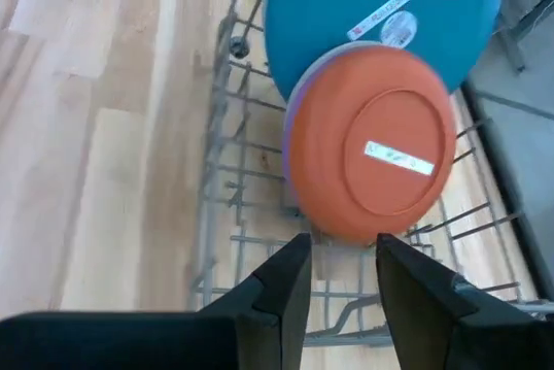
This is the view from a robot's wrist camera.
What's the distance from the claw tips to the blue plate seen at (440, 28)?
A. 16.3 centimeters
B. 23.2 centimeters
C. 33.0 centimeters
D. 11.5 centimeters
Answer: C
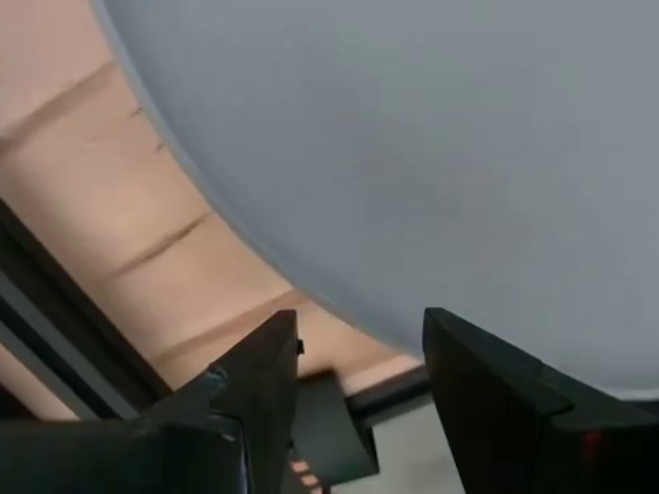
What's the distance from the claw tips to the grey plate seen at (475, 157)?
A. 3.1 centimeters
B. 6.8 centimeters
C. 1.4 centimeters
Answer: B
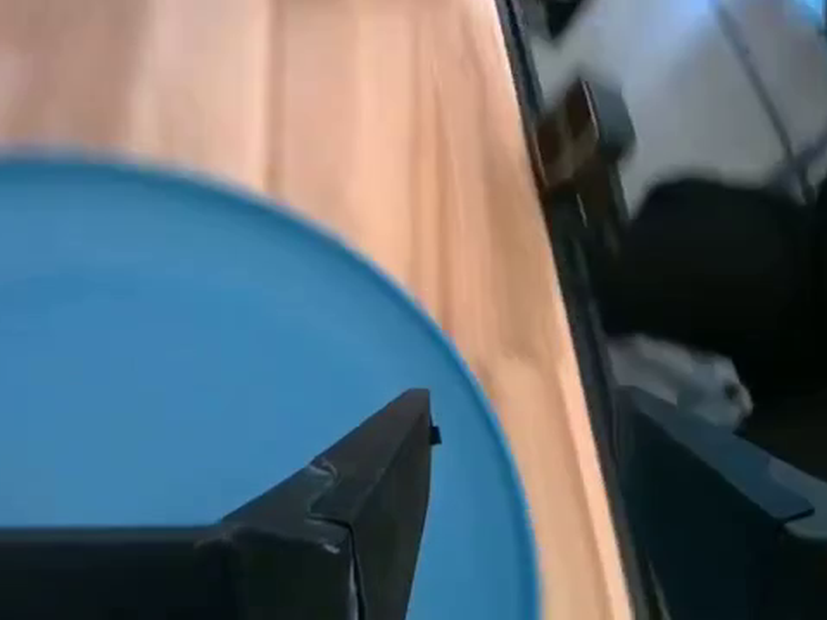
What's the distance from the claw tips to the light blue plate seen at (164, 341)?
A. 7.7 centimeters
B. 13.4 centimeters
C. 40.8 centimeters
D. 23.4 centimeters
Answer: B
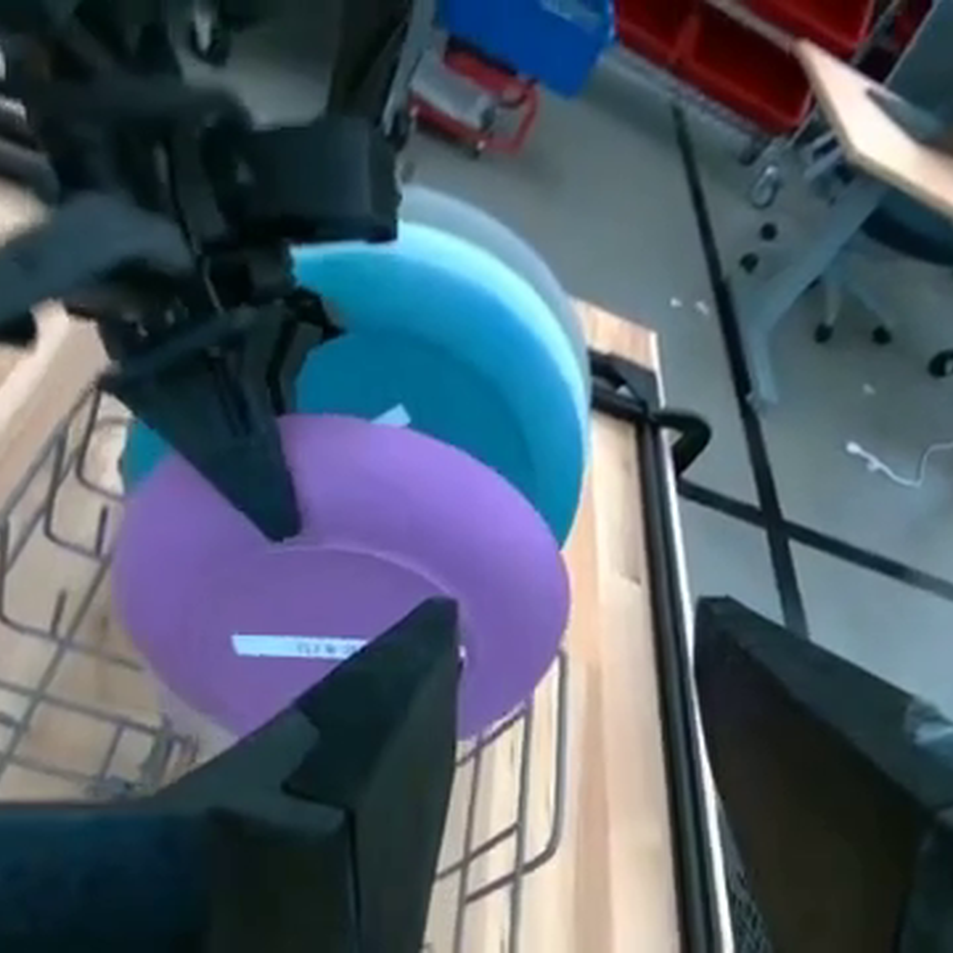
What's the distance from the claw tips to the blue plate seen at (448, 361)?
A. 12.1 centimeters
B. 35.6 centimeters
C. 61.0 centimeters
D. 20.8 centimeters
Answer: B
